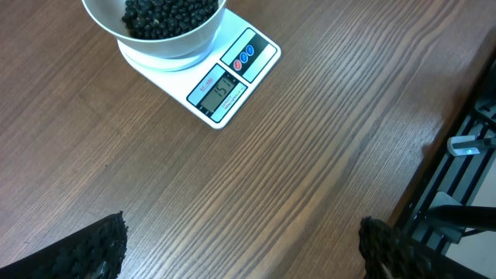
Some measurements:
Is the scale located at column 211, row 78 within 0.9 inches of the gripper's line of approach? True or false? False.
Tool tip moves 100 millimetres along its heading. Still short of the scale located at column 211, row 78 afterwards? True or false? True.
